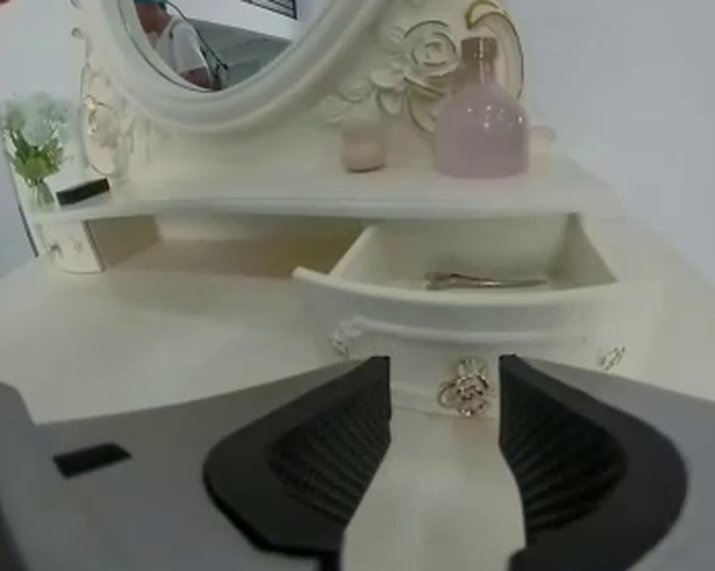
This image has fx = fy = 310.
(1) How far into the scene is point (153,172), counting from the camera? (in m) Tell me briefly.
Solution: About 0.413 meters from the camera.
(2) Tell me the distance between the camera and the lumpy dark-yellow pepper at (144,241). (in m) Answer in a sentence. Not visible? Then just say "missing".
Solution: missing
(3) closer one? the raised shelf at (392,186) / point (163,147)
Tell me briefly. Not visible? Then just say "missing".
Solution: The raised shelf at (392,186), I think.
